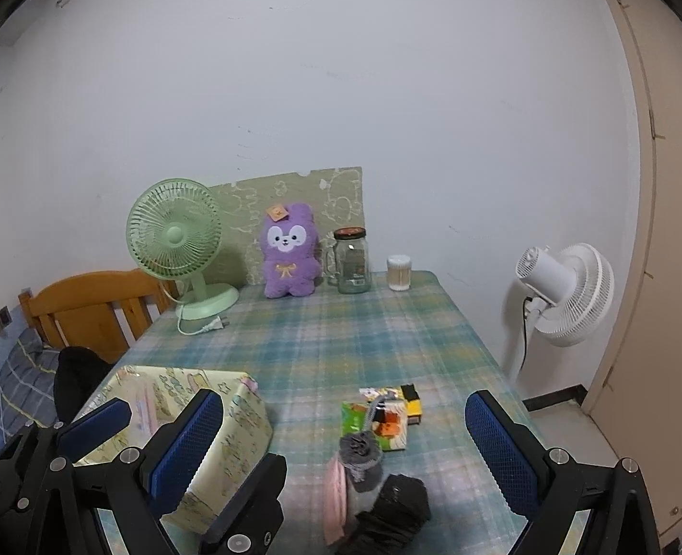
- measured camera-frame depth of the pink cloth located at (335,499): 20.4 cm
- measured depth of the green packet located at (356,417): 29.2 cm
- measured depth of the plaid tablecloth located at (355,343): 49.5 cm
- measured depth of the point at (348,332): 52.7 cm
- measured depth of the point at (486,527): 17.4 cm
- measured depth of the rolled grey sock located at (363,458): 22.7 cm
